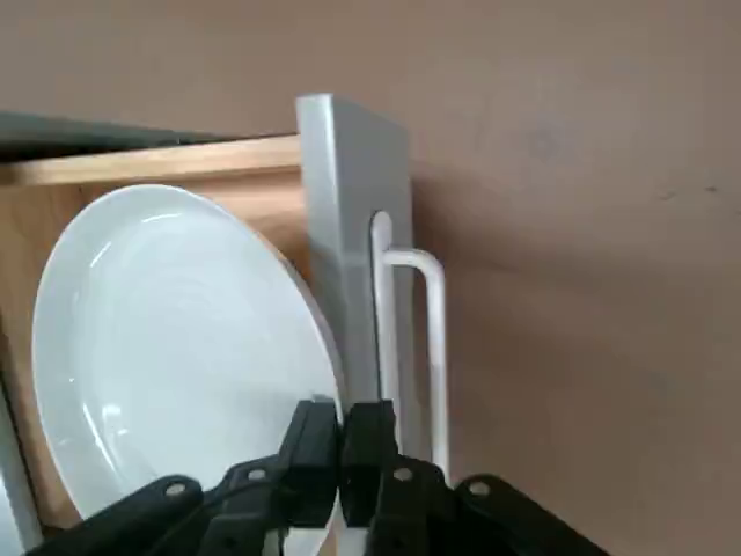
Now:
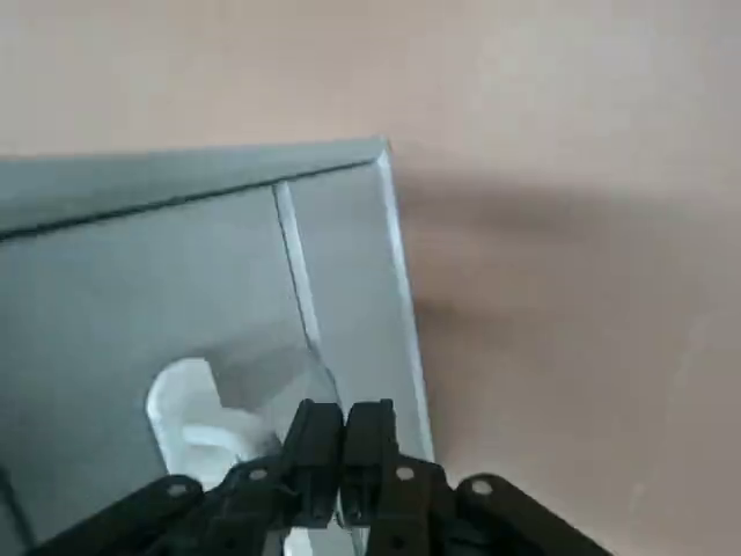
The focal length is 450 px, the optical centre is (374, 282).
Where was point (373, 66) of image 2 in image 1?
[251, 89]
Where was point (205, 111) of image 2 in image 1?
[140, 109]
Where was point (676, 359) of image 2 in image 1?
hidden
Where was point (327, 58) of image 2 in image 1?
[222, 81]
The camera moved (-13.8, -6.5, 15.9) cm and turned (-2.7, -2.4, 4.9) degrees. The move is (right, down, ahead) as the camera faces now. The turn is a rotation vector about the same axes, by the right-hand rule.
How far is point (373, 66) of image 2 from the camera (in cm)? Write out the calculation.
Same point in image 1: (251, 89)
Lens distortion: small
With the camera's turn undone = (251, 89) rotated by (2.7, 2.4, -4.9) degrees = (252, 76)
Shift in x = 252 - 373 = -121 px
Pixels from centre = 252 - 374 = -122 px
Depth = (focal length * move right - pixels from centre * move ahead) / shift = (450 * (-13.8) - (-122) * 15.9) / (-121) = (-6210 - (-1939.8)) / (-121) = -4270.2 / (-121) = 35.3 cm
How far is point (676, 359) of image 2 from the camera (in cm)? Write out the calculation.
Same point in image 1: hidden, so can't triangulate
Depth by eye: about 33.9 cm
